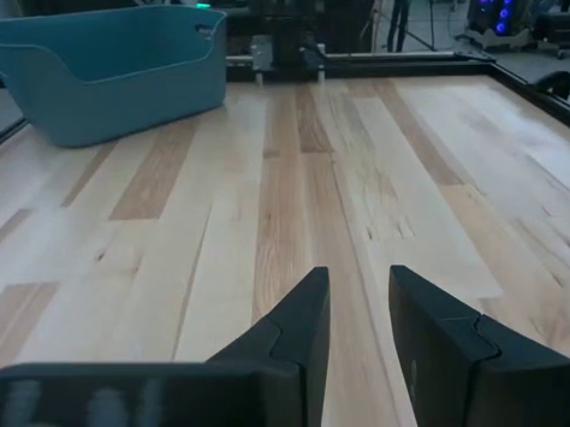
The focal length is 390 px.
1. Check whether the blue bin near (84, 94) sits less than 60 cm away from the jaw tips.
yes
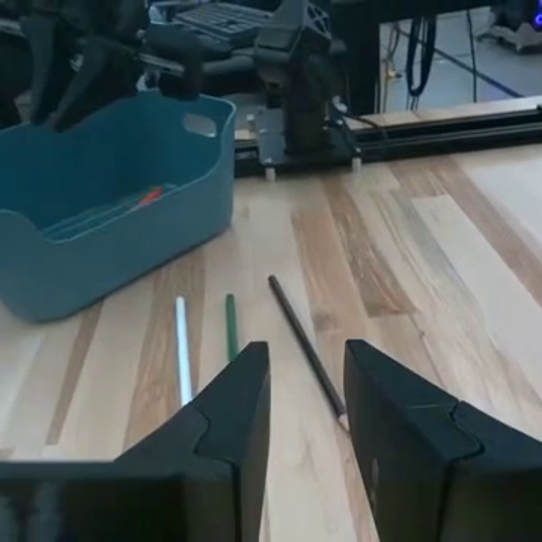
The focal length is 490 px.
2. Check whether the dark pencil near (297, 330) sits less than 10 cm away from the jaw tips.
no
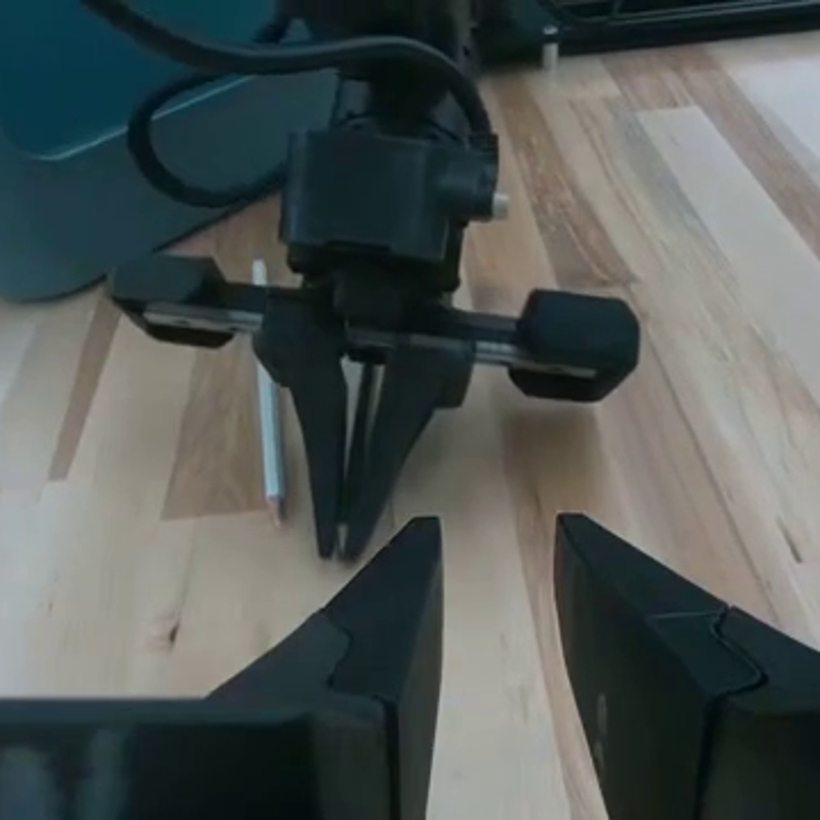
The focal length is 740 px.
3. Check whether the pale pencil sits less than 10 cm away from the jaw tips.
no
